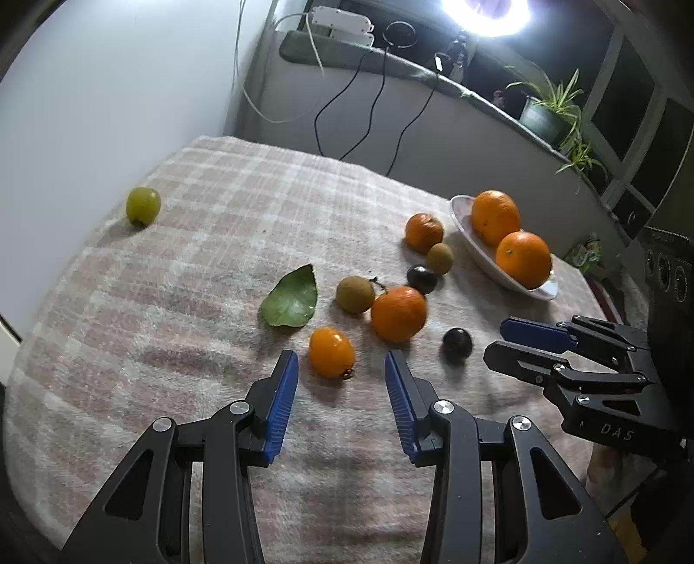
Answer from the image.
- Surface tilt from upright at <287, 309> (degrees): 84
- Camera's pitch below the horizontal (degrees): 44
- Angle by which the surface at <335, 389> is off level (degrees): 0
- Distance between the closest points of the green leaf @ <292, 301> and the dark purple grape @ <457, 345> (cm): 9.2
